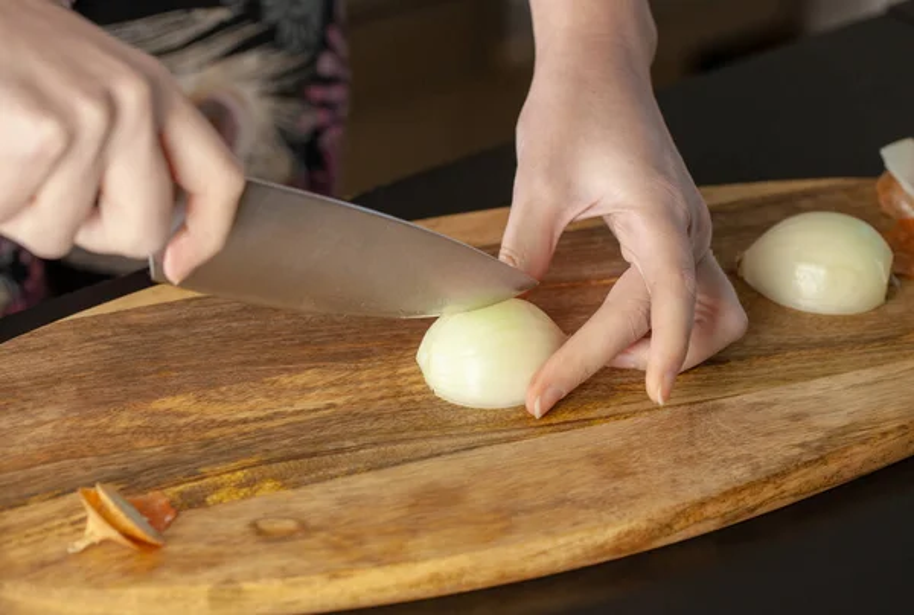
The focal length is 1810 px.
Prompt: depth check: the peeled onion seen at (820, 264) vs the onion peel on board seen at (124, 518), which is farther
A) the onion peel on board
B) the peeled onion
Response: B

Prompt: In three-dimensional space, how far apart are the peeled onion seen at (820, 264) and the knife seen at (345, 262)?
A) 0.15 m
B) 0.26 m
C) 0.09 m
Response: B

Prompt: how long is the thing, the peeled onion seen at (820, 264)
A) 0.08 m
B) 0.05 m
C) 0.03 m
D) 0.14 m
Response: A

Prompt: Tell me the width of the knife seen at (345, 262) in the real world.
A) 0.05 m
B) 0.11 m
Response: A

